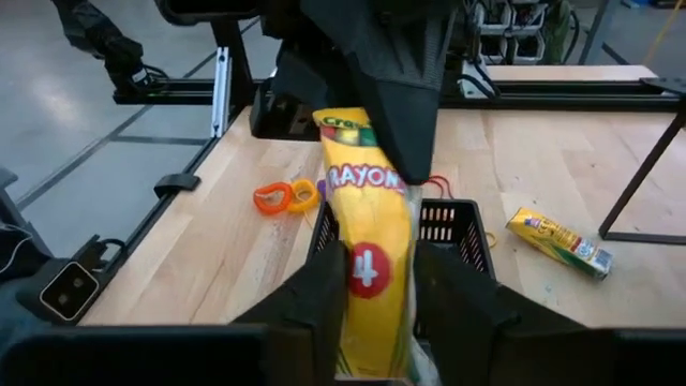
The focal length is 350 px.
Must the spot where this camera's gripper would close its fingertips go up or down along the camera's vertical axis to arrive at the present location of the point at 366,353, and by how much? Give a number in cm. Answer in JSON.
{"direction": "down", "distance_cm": 2.7}

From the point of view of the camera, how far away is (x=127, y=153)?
204.8cm

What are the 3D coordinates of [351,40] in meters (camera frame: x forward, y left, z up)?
(0.119, -0.002, 0.053)

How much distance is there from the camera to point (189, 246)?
0.397 metres

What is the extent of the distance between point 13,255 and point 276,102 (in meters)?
0.780

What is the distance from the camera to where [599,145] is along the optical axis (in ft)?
1.589

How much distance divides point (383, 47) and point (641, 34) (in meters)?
3.502

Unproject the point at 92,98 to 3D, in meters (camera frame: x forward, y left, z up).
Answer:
(2.658, 1.955, 0.746)

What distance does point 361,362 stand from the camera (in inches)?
3.92

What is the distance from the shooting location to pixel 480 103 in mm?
574

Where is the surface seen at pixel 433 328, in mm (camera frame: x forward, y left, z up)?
(88, -22, -34)

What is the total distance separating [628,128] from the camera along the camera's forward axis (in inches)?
20.06

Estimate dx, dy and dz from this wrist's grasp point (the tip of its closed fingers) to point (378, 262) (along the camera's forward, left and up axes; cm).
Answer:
(-0.7, 0.1, -0.1)

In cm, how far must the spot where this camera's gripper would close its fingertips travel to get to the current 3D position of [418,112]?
5.2

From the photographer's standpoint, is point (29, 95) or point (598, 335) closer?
point (598, 335)

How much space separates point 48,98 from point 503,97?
3412mm

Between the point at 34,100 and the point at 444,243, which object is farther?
the point at 34,100

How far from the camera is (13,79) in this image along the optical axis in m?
3.006

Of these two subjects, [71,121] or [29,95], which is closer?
[71,121]

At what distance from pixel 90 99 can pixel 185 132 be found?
43.61 inches

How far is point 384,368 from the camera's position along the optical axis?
0.324 ft

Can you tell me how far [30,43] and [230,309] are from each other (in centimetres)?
488.4

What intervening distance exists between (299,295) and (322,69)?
108 millimetres

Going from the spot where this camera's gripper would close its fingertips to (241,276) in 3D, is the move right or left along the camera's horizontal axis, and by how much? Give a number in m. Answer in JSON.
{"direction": "left", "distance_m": 0.118}

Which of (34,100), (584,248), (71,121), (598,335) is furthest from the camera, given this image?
(34,100)

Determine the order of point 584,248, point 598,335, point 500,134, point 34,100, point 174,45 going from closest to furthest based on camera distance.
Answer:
point 598,335
point 584,248
point 500,134
point 34,100
point 174,45

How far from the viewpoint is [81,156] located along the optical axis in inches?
81.05
